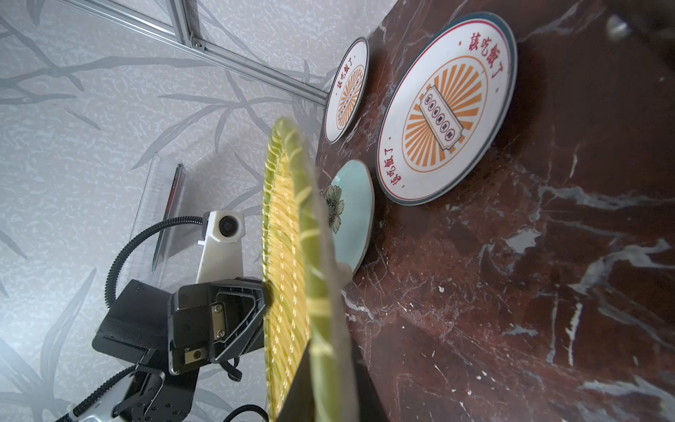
Q1. How much reach is still needed along the approach axis to get level with the pale green plate @ (351,211)?
[A] 29.7 centimetres [B] 14.2 centimetres
A1. A

Q2. teleop check: sideways distance from claw to the pale green plate @ (351,211)?
[A] left: 3.3 centimetres [B] right: 3.3 centimetres
A2. B

